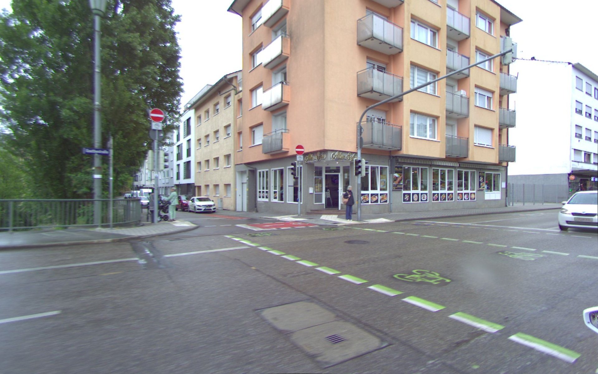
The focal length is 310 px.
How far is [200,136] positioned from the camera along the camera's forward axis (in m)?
36.8

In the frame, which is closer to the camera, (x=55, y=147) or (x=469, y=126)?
(x=55, y=147)

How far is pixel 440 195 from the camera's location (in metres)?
23.2

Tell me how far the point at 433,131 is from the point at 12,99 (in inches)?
894

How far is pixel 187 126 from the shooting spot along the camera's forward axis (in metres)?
41.9

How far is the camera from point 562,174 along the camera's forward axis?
37769mm

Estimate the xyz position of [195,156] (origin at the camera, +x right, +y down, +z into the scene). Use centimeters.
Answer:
(-1339, -398, 3871)

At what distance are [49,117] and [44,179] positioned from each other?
104 inches

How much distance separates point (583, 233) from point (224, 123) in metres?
27.2

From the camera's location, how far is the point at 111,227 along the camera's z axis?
10459mm

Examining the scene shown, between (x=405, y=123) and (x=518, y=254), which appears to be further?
(x=405, y=123)

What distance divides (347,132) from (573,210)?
10.5 m

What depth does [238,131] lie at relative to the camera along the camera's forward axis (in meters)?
27.6

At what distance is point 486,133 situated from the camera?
82.8 ft

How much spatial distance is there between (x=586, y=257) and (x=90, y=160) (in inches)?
692

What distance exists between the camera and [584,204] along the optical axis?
1167cm

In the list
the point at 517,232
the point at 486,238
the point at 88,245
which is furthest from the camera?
the point at 517,232

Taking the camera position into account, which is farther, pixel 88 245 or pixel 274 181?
pixel 274 181

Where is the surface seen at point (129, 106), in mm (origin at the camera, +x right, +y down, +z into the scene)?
(-8107, -3764, 14470)

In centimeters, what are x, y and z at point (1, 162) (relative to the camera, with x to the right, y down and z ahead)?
(-2601, -221, 2656)

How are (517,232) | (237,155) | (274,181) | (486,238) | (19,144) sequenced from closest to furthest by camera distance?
(486,238), (517,232), (19,144), (274,181), (237,155)

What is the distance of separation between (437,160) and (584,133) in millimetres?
34402

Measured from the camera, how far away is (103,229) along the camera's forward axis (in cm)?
1018
